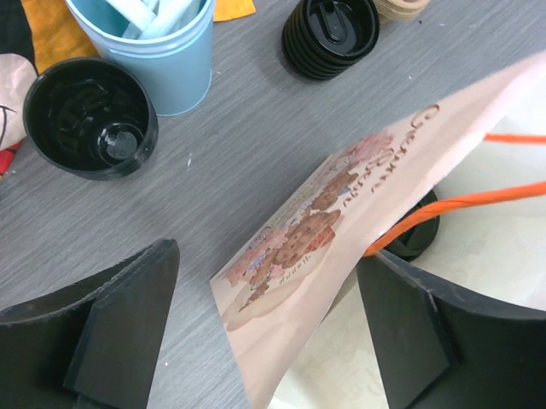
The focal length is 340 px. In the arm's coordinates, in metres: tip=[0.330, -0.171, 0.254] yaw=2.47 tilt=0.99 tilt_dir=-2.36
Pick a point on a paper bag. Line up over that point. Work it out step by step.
Paper bag: at (279, 285)
Going straight down, the gripper lands at: (230, 243)
Offset right in the image: about 0.016 m
Offset up in the image: about -0.023 m
Image right, in the arm's axes = (cos(yaw), sin(yaw)) = (cos(2.47), sin(2.47)) = (-0.783, 0.622)
Image up, in the arm's axes = (-sin(yaw), cos(yaw)) = (-0.622, -0.783)
Move = offset right * image right + offset up * image up = 0.016 * (-0.783, 0.622) + (-0.023) * (-0.622, -0.783) = (0.002, 0.028) m
Goal = tip + move = (0.330, -0.171) + (0.002, 0.028) = (0.332, -0.143) m
Distance to move = sqrt(0.002^2 + 0.028^2) = 0.028 m
Lined up to begin with (within 0.02 m)? 0.028 >= 0.02, so no
